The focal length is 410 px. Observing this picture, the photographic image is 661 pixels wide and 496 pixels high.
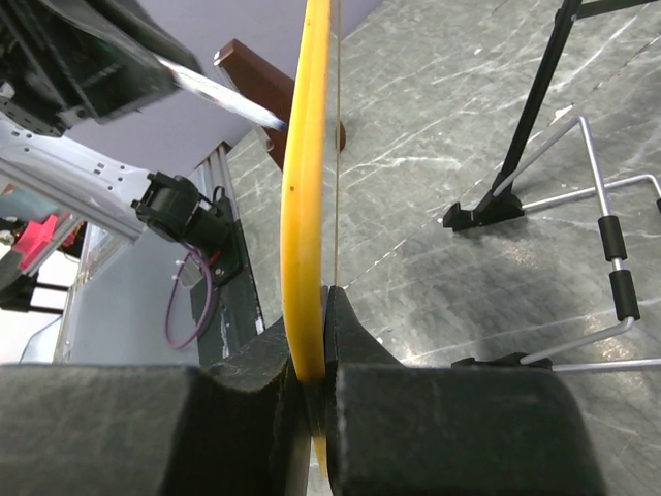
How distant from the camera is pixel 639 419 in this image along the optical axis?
0.861 feet

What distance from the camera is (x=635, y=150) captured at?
0.347 meters

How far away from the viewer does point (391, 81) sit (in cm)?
61.8

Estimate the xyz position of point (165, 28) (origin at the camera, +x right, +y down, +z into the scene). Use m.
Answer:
(-0.309, -0.388, 0.719)

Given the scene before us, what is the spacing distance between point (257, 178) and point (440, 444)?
2.390 feet

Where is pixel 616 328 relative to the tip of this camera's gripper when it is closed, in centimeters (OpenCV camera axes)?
(15.2, 2.5, 6.4)

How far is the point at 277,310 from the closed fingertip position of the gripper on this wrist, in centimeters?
39.2

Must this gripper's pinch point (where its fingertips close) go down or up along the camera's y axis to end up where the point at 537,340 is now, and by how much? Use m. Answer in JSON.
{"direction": "down", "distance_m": 0.057}

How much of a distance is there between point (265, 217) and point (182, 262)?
0.654 feet

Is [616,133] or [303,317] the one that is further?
[616,133]

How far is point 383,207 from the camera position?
499 millimetres

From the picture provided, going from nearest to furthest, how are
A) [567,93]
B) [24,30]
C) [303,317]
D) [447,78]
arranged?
[303,317]
[24,30]
[567,93]
[447,78]

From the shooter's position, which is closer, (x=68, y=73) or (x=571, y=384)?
(x=68, y=73)

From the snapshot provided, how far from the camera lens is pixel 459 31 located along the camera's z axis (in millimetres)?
576

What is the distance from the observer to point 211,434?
0.039 m

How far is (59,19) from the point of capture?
0.235 meters

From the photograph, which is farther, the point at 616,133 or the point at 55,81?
the point at 616,133

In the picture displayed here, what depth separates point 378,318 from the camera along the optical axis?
424 mm

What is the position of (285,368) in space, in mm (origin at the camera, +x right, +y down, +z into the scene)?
(-10, 24, 78)

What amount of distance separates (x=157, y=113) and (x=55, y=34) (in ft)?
2.051

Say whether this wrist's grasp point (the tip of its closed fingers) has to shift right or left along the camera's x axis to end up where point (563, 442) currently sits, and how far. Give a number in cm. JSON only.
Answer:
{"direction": "right", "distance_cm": 2.2}

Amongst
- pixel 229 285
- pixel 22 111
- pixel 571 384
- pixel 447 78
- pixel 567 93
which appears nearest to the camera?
pixel 571 384

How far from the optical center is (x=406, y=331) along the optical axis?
398 millimetres

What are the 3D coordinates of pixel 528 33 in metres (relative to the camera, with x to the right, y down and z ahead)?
(0.232, -0.259, 0.492)

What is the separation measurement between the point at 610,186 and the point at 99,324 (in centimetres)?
90.0

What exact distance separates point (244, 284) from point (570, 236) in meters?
0.424
